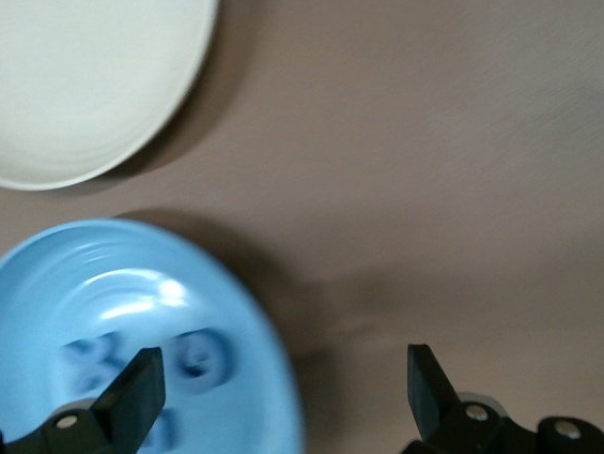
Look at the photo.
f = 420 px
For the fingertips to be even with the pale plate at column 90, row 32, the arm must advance 8.4 centimeters.
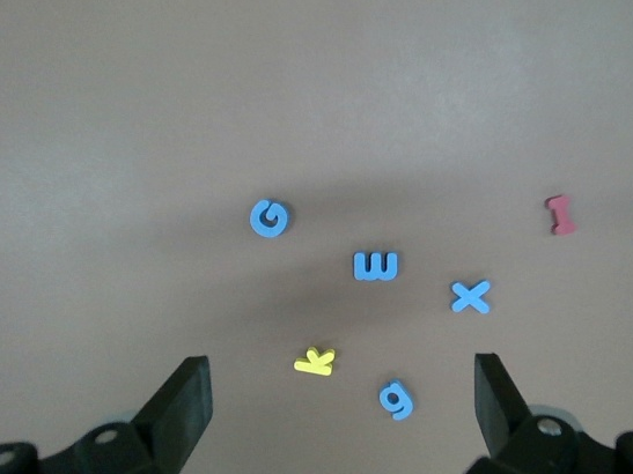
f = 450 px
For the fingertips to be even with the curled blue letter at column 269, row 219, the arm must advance 21.8 centimeters.
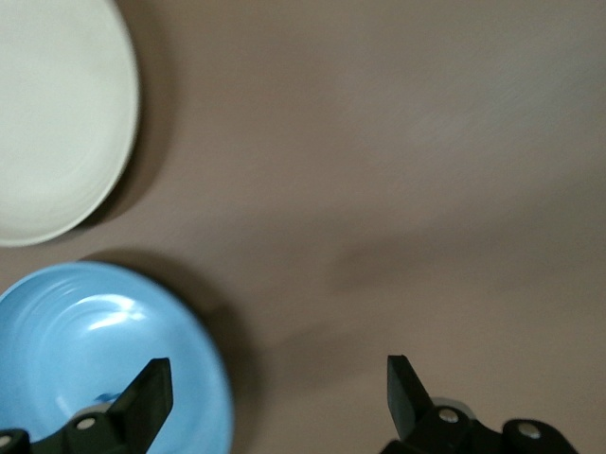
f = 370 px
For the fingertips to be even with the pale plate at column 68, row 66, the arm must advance 8.8 centimeters.
